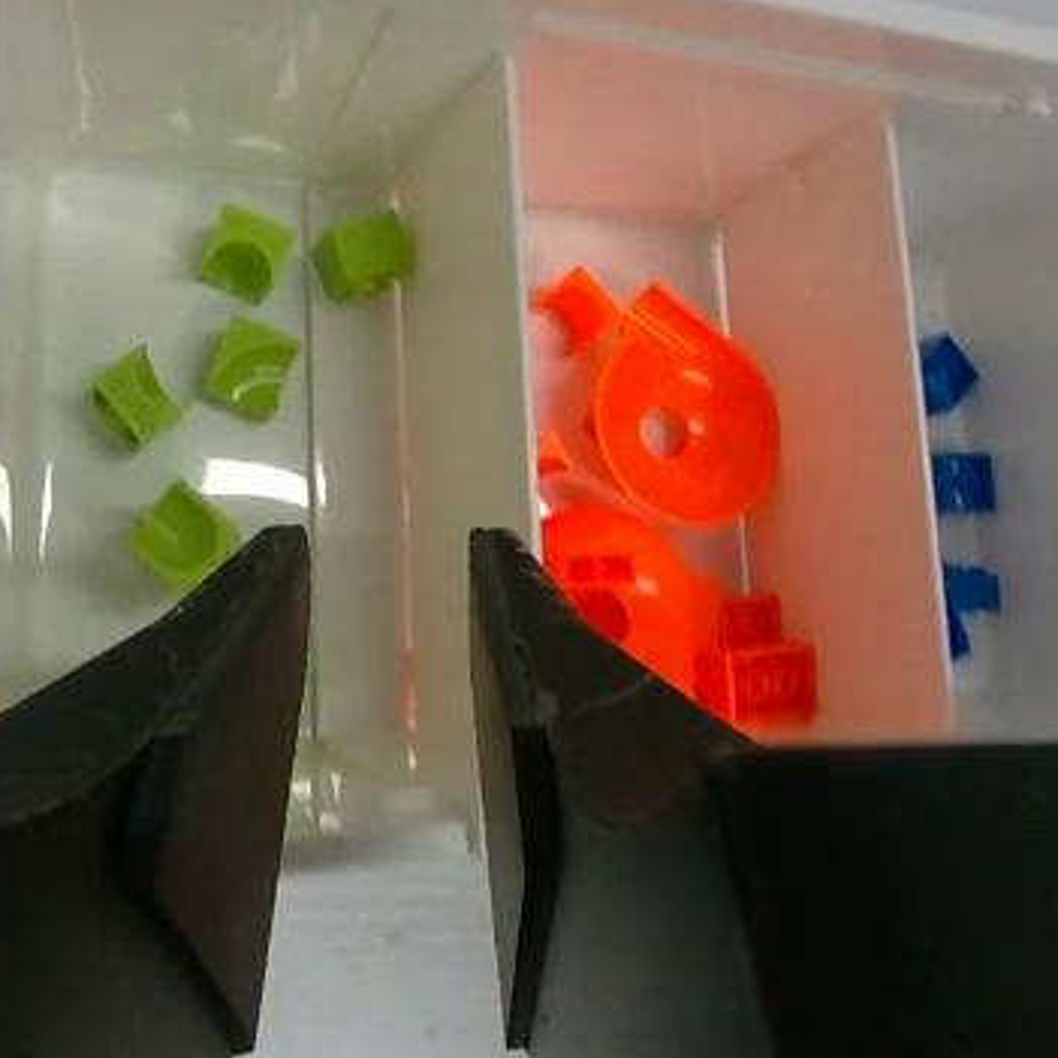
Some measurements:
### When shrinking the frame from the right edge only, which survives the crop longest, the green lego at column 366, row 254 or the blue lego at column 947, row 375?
The green lego.

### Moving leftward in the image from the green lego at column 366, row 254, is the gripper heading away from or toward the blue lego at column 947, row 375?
Away from.

